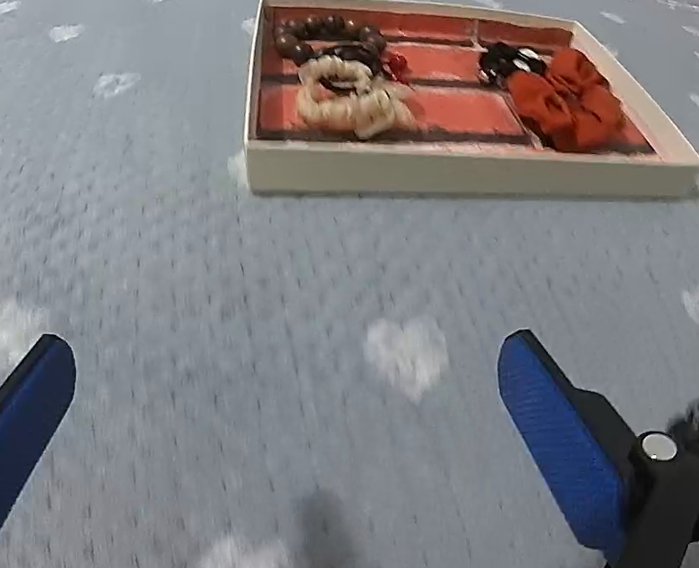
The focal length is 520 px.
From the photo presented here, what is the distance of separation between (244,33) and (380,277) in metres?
0.30

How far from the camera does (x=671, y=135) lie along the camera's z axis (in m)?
0.34

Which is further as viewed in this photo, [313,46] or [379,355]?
[313,46]

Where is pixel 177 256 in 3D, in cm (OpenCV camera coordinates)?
(-8.9, -1.3, 25.9)

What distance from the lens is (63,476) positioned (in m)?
0.18

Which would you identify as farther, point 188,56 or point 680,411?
point 188,56

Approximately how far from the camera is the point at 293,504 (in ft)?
0.63

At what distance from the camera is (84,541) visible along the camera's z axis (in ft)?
0.53

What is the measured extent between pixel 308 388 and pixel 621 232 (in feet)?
0.75

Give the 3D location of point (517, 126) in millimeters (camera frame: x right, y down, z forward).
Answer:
(131, -115, 368)

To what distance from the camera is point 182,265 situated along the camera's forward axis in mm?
256

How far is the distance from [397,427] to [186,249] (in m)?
0.14

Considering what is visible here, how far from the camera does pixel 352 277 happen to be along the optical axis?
266 mm

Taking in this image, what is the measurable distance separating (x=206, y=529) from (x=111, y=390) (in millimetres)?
75

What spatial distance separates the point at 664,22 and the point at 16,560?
0.92 metres

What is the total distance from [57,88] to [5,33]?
0.562ft

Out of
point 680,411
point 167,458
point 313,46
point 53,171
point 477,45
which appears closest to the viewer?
point 167,458

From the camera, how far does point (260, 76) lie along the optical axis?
37.7 centimetres

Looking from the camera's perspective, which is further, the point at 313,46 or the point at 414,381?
the point at 313,46

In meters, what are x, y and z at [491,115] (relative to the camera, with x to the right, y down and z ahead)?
(0.112, -0.125, 0.375)

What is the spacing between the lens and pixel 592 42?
43.6 centimetres

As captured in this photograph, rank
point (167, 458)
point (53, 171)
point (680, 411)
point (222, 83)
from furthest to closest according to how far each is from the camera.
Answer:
point (222, 83) > point (53, 171) > point (680, 411) > point (167, 458)

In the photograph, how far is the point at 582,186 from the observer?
31.5cm
